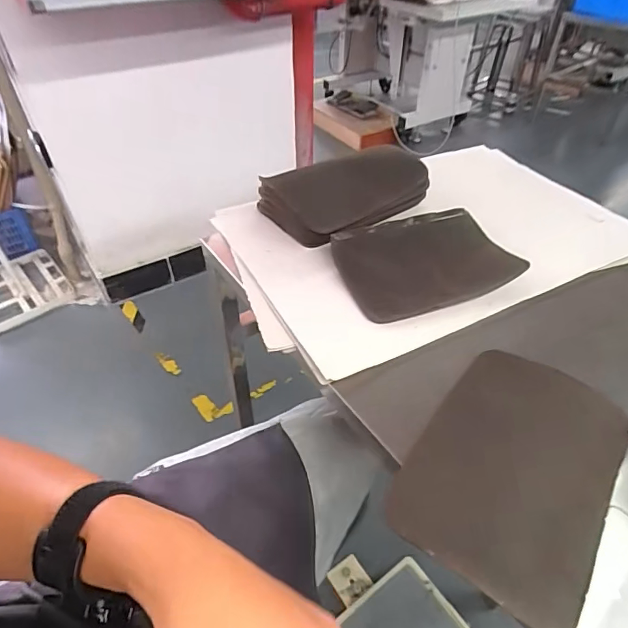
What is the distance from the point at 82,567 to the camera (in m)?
0.248

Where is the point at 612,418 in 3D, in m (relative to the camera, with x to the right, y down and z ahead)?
(0.274, 0.096, 0.414)

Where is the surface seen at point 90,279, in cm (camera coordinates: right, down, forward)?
(-82.7, -12.9, 167.2)

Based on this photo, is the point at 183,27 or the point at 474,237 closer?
the point at 474,237

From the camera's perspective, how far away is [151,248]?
1589 millimetres

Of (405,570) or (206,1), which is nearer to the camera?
(405,570)

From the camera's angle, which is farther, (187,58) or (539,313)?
(187,58)

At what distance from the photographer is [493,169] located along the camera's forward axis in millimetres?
757

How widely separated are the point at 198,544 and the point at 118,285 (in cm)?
152.4

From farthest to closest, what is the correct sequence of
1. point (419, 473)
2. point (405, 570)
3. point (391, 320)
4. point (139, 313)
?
point (139, 313) > point (405, 570) > point (391, 320) > point (419, 473)

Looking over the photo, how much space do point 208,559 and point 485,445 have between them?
0.880 ft

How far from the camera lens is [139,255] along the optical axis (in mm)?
1573

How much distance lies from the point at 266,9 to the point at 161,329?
3.336 feet

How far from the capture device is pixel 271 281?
0.584 m

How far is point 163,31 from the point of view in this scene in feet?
4.085

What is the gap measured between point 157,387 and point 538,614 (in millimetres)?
1293

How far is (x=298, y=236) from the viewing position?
61.5cm

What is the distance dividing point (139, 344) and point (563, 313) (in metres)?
1.315

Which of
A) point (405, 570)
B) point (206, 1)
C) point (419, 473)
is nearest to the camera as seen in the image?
point (419, 473)

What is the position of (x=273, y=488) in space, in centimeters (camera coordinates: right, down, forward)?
(-4.3, 18.6, 48.1)

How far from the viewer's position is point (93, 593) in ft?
0.850

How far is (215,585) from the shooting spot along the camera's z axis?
0.718 feet

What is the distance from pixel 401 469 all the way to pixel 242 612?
0.698 ft
